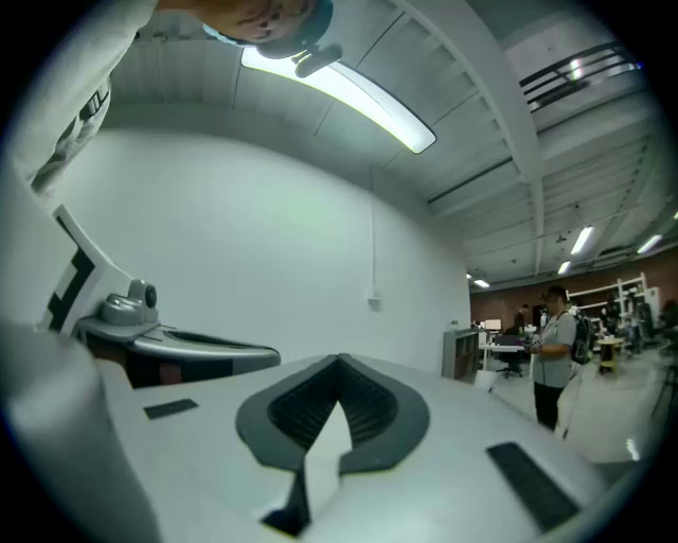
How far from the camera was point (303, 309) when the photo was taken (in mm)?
777

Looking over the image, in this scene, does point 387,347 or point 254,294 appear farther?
point 387,347

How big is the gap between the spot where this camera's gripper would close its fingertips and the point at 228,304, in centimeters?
69.4

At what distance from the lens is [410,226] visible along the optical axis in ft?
4.664

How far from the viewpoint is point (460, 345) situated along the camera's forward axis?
1.372 metres

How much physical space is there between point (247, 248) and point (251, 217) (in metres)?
0.163

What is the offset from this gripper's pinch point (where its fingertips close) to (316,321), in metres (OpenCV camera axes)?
(-0.119, 0.197, 0.694)

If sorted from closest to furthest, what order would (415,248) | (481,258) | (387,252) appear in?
(387,252)
(415,248)
(481,258)

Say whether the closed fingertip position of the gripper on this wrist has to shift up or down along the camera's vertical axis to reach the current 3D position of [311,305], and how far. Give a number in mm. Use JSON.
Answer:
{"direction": "down", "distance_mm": 114}

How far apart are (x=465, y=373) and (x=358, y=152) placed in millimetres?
2681

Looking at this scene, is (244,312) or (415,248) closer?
(244,312)

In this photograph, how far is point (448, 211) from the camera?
158.6 centimetres

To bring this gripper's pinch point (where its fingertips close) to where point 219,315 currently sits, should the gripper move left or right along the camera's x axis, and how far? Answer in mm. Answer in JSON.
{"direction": "left", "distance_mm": 508}

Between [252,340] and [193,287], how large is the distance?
1.134ft

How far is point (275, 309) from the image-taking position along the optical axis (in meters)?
0.708

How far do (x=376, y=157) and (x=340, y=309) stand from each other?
4.557 ft

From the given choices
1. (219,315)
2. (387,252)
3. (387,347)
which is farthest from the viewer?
(387,252)

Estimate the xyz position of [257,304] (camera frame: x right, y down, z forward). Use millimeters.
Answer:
(-374, 142, 670)

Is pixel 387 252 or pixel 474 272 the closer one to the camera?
pixel 387 252

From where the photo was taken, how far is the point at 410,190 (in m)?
1.592

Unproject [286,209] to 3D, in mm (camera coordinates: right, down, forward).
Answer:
(-296, -351, 817)

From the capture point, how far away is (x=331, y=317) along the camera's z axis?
847mm

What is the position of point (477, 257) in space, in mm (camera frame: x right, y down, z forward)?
(2981, -356, 2860)

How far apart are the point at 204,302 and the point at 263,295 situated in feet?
0.848

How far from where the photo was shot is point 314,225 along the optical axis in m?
0.891

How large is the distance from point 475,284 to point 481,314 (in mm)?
987

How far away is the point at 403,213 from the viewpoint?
4.582 ft
